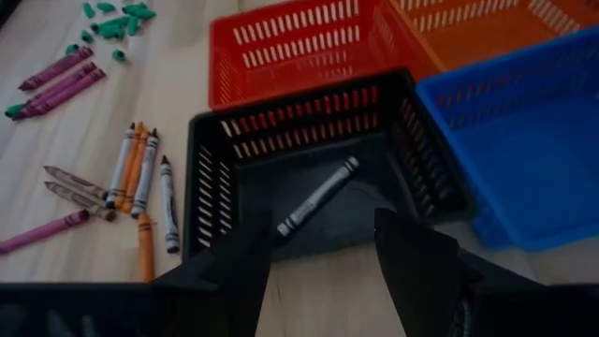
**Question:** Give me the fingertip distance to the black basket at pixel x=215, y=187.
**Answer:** 12.6 cm

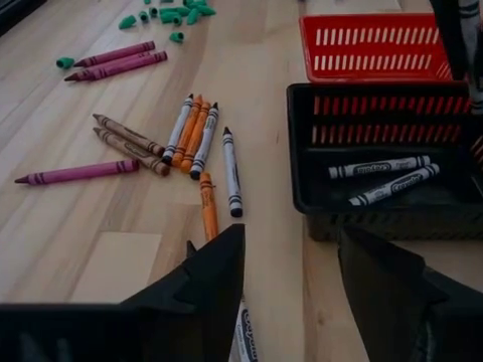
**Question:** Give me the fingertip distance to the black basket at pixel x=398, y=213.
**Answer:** 8.2 cm

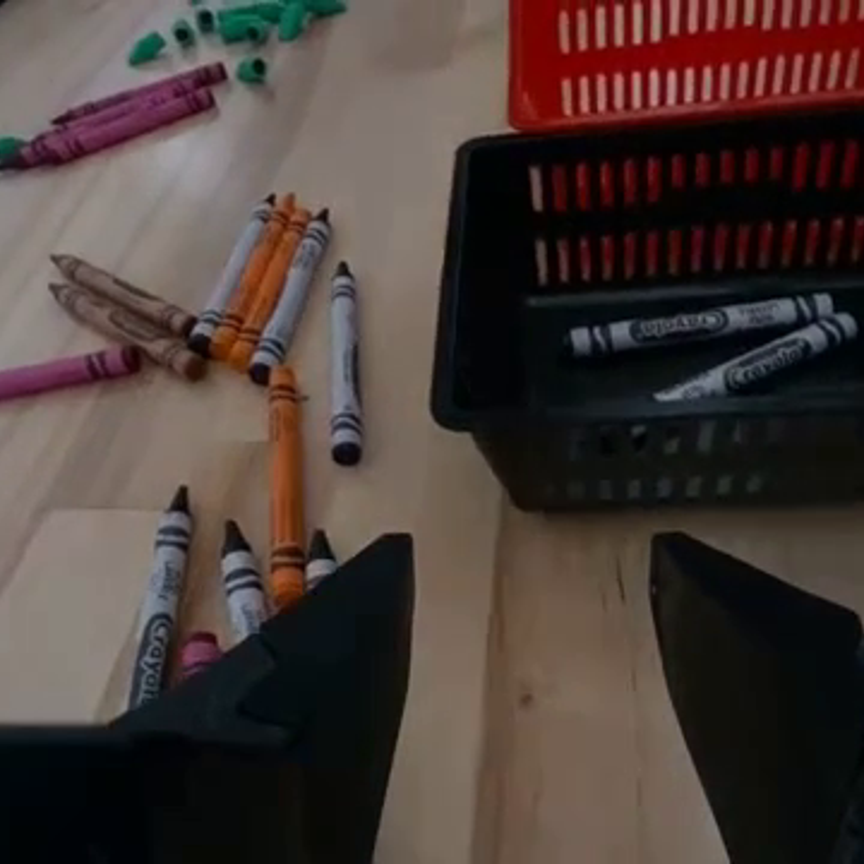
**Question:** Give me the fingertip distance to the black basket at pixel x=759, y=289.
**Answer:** 17.3 cm

